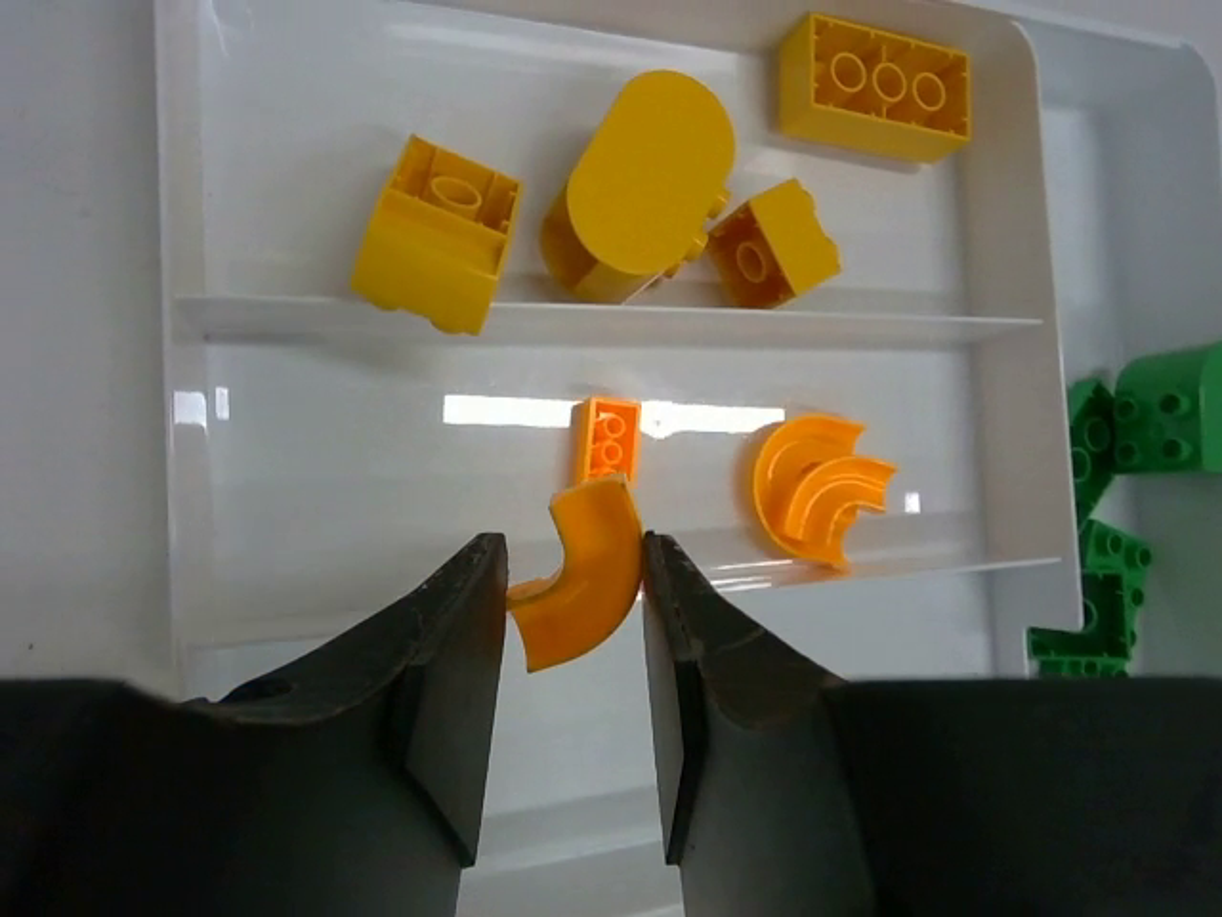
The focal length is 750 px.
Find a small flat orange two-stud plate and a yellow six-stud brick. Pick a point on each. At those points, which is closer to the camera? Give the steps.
Small flat orange two-stud plate: pixel (608, 438), depth ~ 22.3 cm
Yellow six-stud brick: pixel (888, 88), depth ~ 24.9 cm
Comparison: 22.3 < 24.9
Closer to the camera: small flat orange two-stud plate
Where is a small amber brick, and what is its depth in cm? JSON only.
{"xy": [772, 243], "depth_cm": 21.6}
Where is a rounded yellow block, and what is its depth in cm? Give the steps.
Location: (640, 186)
Edge pixels: (580, 154), (705, 232)
Size in the image = sqrt((705 - 580)**2 + (232 - 154)**2) = 147 px
True size ~ 4.0 cm
Distance = focal length * true size / size in the image = 750 * 4.0 / 147 = 20.4 cm
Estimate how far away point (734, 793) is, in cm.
6.2
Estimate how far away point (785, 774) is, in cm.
4.8
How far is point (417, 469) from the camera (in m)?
0.213
